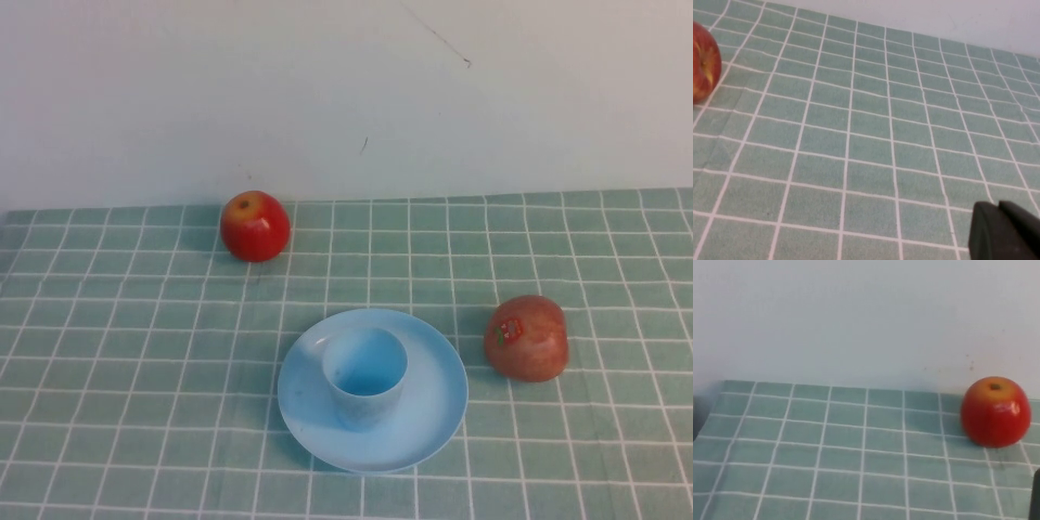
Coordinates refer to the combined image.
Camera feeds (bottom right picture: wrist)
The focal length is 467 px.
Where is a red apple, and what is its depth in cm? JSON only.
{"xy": [995, 412], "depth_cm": 50.6}
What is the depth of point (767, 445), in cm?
50.2
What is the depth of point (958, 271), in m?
0.529
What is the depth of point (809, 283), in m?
0.528
